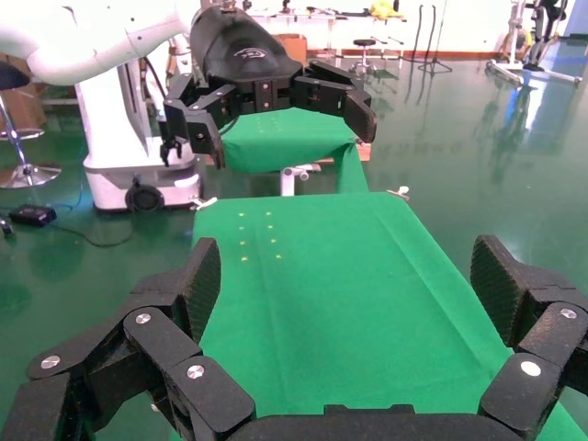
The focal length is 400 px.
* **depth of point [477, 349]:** 59.9 centimetres
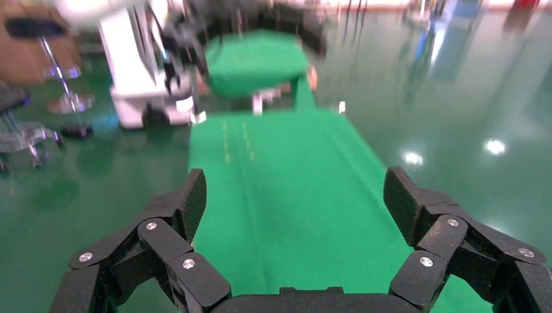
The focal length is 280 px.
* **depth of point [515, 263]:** 8.4 centimetres
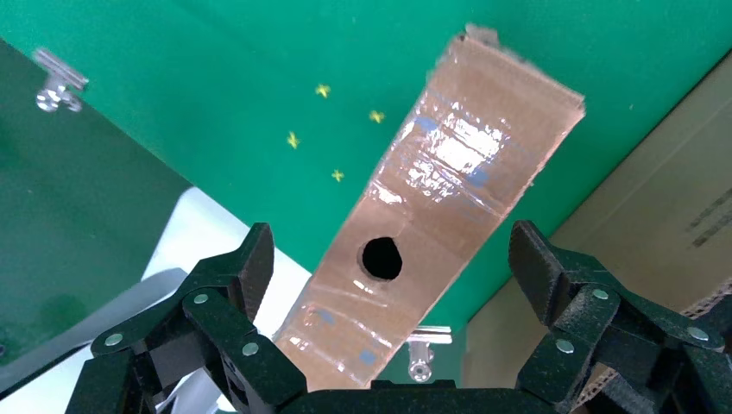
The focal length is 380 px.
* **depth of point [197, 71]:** 35.7 centimetres
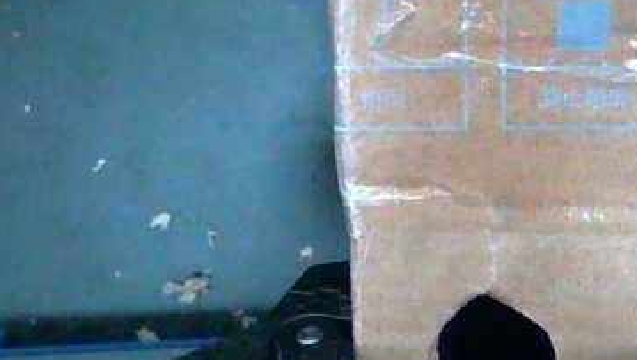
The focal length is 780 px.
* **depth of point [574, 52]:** 10.0 centimetres
